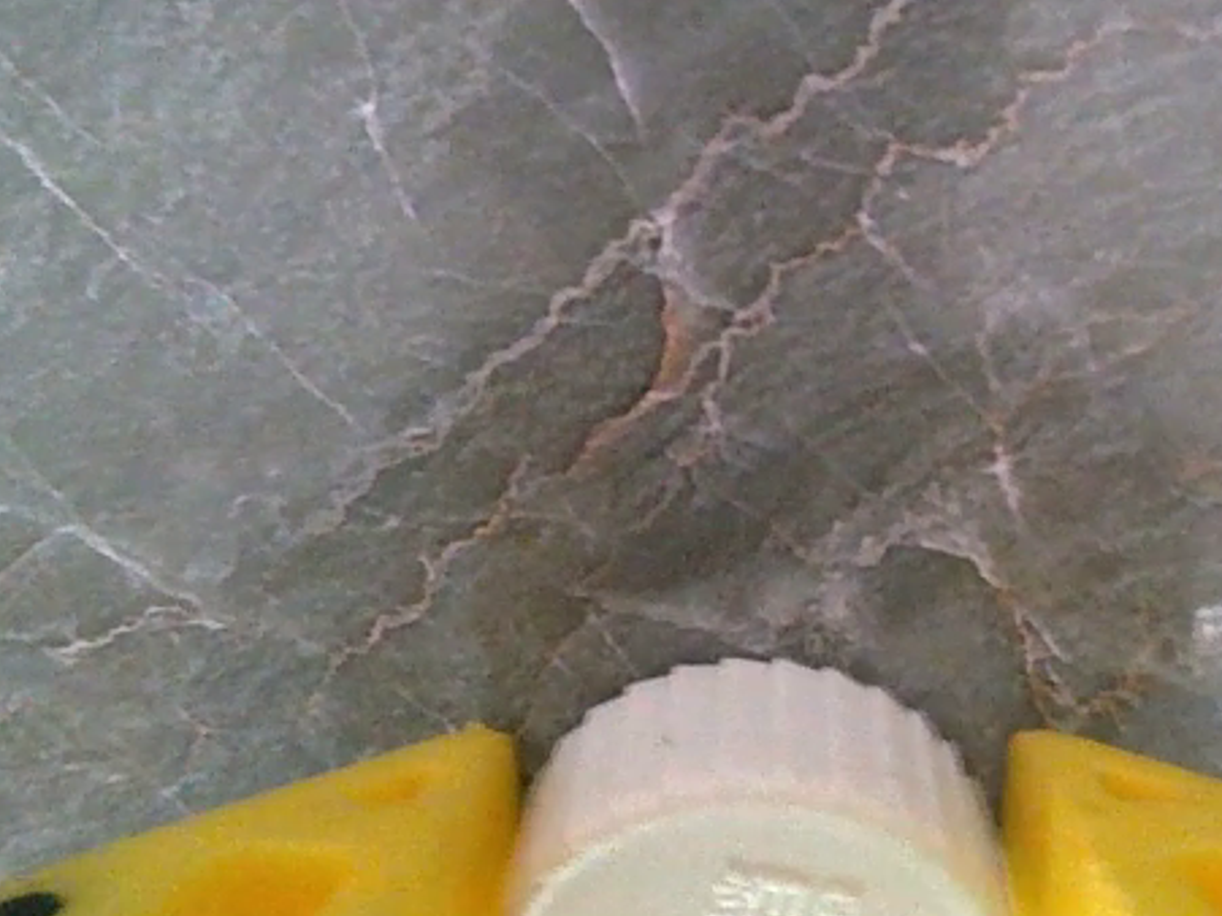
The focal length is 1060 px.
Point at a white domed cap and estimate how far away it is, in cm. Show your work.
Position in the image: (757, 860)
Endpoints: (518, 852), (995, 852)
Span in the image = 995 − 518 = 477 px
Real span ≈ 3.7 cm
Depth = focal length × real span / span in the image = 1060 × 3.7 / 477 = 8.2 cm
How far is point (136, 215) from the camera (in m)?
0.08
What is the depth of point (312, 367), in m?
0.08
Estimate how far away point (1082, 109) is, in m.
0.08
